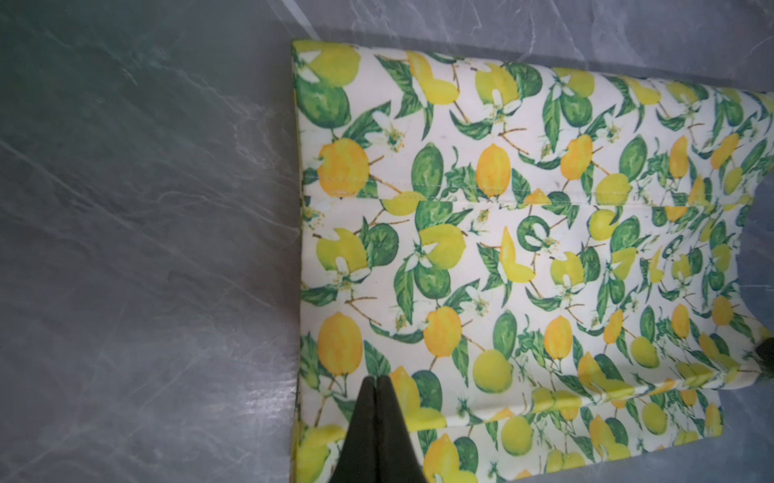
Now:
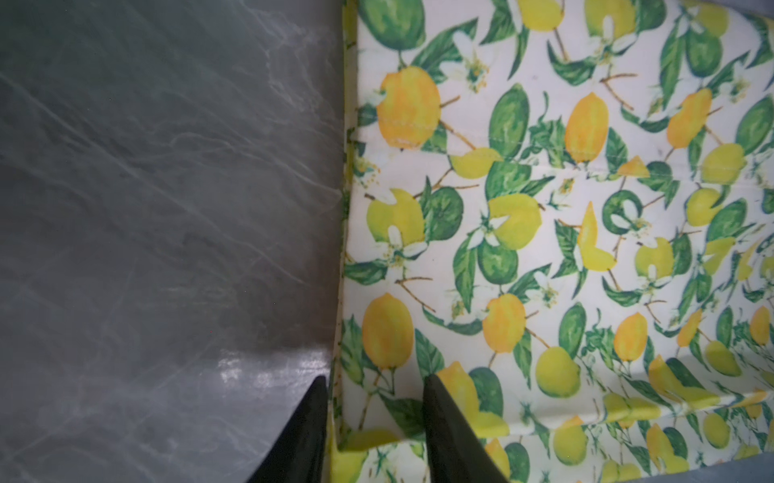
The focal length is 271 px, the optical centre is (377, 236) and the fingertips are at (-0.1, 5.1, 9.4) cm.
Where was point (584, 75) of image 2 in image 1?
[484, 131]
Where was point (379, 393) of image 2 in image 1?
[333, 396]
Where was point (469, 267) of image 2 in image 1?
[408, 286]
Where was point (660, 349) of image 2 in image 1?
[587, 346]
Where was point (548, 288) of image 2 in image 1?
[479, 300]
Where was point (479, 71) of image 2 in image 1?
[397, 137]
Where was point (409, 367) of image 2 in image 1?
[359, 373]
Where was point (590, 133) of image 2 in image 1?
[497, 173]
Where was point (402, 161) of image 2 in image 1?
[341, 206]
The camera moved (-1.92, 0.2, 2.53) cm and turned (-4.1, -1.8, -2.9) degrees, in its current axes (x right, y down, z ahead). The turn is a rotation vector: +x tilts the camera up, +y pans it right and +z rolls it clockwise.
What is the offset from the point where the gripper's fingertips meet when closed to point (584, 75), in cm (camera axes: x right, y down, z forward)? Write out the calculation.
Match in image 1: (484, 131)
Lens distortion: small
Corrected for the turn = (484, 131) rotated by (4.1, 1.8, 2.9) degrees = (503, 113)
Shift in x = 503 - 584 = -81 px
Pixels from centre = 503 - 377 = 126 px
Depth = (focal length * move right - pixels from centre * move ahead) / shift = (271 * (-1.92) - 126 * 2.53) / (-81) = (-520.32 - 318.78) / (-81) = -839.1 / (-81) = 10.4 cm
Right of the camera: about 8.0 cm
Down from the camera: about -5.8 cm
Offset = (right, down, depth) - fingertips = (8.0, -5.8, 10.4) - (-0.1, 5.1, 9.4) = (8.1, -10.9, 1.0) cm
Between the fingers? no
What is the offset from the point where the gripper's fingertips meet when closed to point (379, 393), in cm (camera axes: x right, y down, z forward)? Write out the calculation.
Match in image 1: (333, 396)
Lens distortion: small
Corrected for the turn = (333, 396) rotated by (4.1, 1.8, 2.9) degrees = (336, 368)
Shift in x = 336 - 379 = -43 px
Pixels from centre = 336 - 377 = -41 px
Depth = (focal length * move right - pixels from centre * move ahead) / shift = (271 * (-1.92) - (-41) * 2.53) / (-43) = (-520.32 - (-103.73)) / (-43) = -416.59 / (-43) = 9.7 cm
Right of the camera: about 0.1 cm
Down from the camera: about 5.2 cm
Offset = (right, down, depth) - fingertips = (0.1, 5.2, 9.7) - (-0.1, 5.1, 9.4) = (0.2, 0.1, 0.3) cm
Between the fingers? yes
